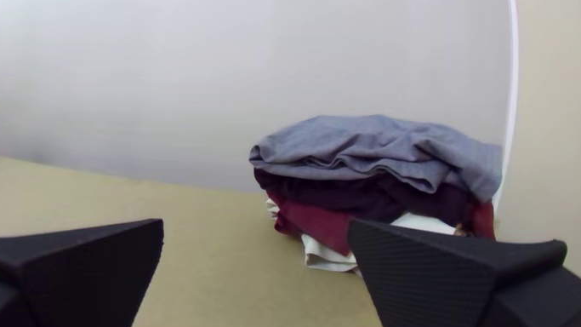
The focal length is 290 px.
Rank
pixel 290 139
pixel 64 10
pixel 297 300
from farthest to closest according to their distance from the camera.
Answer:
pixel 64 10 > pixel 290 139 > pixel 297 300

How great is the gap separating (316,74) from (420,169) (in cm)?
37.8

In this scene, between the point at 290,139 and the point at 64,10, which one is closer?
the point at 290,139

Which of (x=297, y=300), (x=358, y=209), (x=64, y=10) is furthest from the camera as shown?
(x=64, y=10)

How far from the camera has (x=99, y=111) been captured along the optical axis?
1.980 ft

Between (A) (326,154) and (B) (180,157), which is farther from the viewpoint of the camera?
(B) (180,157)

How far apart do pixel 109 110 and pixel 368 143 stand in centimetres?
60.8

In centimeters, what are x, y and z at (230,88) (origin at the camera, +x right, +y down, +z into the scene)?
(-12.5, -15.8, 59.1)

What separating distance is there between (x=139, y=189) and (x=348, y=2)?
22.80 inches

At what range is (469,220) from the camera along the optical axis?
0.249 metres

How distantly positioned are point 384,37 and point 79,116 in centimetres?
76.3

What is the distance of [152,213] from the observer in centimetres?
43.6

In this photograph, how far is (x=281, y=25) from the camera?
55.7cm

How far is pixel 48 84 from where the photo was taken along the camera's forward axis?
1.920 feet

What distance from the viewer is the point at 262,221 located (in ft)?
1.483

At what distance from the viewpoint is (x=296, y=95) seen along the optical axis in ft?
1.948

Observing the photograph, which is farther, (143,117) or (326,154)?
(143,117)

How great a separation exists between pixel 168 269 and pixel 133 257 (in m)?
0.262

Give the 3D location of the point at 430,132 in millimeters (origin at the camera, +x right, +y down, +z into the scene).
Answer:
(153, -32, 293)

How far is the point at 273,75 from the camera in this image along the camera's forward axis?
58.4 cm

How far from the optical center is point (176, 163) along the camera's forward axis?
24.83 inches

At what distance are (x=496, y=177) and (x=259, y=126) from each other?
469mm

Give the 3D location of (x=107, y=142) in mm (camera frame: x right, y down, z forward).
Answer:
(-451, -49, 622)
